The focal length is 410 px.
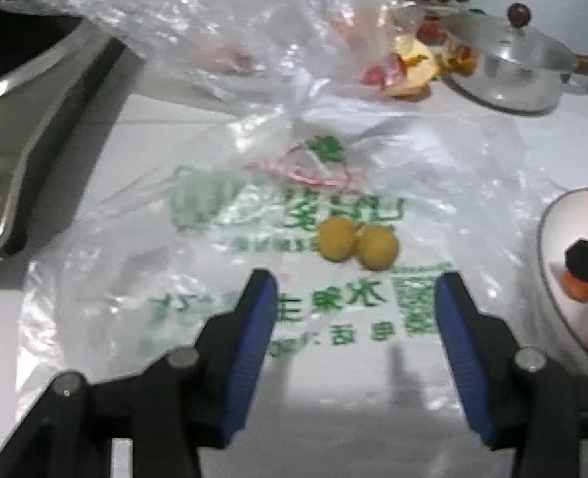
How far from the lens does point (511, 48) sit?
15.53 inches

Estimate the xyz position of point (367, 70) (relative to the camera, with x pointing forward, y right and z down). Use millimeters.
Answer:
(341, 64, -151)

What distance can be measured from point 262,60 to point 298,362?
232 mm

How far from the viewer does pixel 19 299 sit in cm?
21.7

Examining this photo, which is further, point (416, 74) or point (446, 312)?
point (416, 74)

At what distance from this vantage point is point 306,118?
25.7 cm

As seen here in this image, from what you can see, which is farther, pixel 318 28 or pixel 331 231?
pixel 318 28

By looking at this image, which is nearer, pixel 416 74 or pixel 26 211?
pixel 26 211

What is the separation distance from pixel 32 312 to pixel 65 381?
124mm

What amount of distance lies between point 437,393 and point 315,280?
9.5 centimetres

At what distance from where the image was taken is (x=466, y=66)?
367 mm

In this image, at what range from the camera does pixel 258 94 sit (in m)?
0.336

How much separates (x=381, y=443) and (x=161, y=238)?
163 mm

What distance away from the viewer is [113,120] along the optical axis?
0.351 metres

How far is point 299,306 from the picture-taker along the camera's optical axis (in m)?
0.225

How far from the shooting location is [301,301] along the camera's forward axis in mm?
227

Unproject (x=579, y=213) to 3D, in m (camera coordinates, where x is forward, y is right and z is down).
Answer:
(0.238, 0.200, -0.012)
